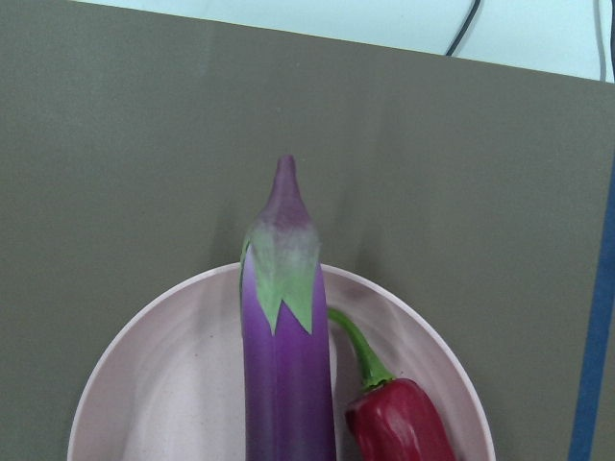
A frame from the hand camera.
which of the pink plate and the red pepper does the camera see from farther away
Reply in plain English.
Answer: The farther one is the pink plate.
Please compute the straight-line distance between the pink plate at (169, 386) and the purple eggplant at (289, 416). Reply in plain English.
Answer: approx 8.7cm
